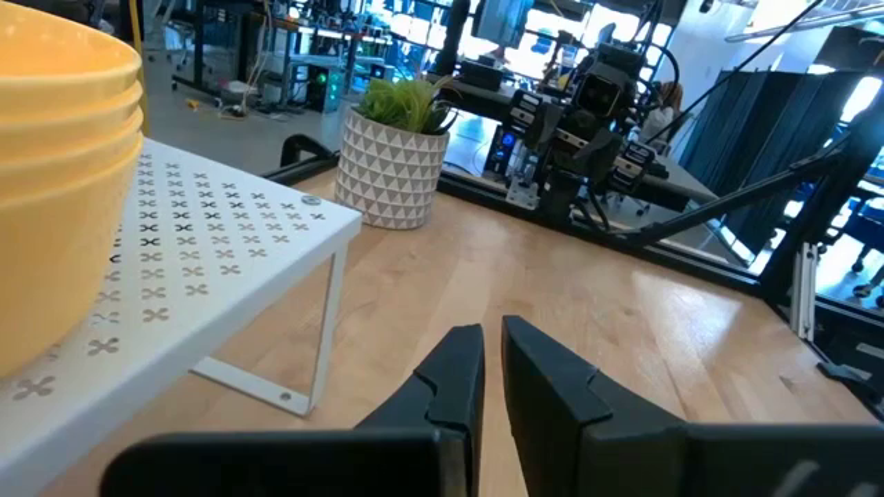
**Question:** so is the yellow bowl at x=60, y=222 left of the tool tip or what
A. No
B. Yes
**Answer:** B.

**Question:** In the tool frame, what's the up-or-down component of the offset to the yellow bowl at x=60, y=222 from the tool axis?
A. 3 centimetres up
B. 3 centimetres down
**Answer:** A.

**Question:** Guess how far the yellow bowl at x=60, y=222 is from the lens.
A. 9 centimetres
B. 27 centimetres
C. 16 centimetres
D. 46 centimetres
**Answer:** A.

